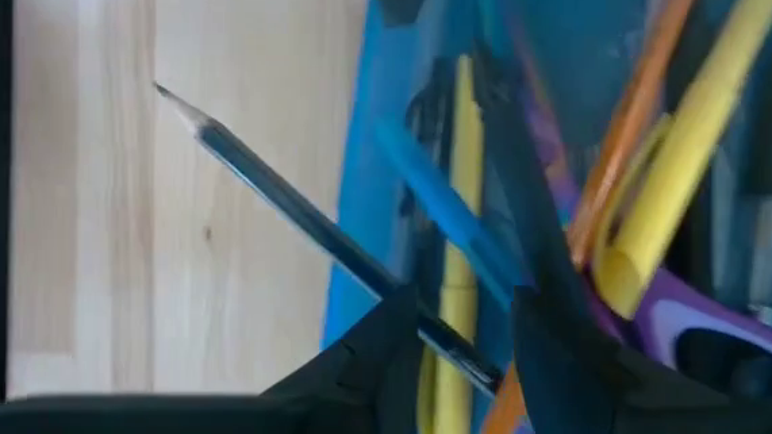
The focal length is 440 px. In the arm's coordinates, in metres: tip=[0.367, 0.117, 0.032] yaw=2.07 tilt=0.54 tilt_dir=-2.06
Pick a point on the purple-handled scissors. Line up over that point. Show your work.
Purple-handled scissors: at (711, 333)
Going straight down, the gripper lands at: (480, 305)
Offset right in the image ≈ 0.058 m
Offset up in the image ≈ -0.007 m
Image right, in the arm's axes = (cos(yaw), sin(yaw)) = (cos(2.07), sin(2.07)) = (-0.479, 0.878)
Image up, in the arm's axes = (-sin(yaw), cos(yaw)) = (-0.878, -0.479)
Move = offset right × image right + offset up × image up = 0.058 × (-0.479, 0.878) + (-0.007) × (-0.878, -0.479) = (-0.022, 0.054) m
Goal = tip + move = (0.367, 0.117) + (-0.022, 0.054) = (0.345, 0.171) m
Distance to move = √((-0.022)² + 0.054²) = 0.058 m
Already lined up (within 0.02 m)? 0.058 ≥ 0.02, so no
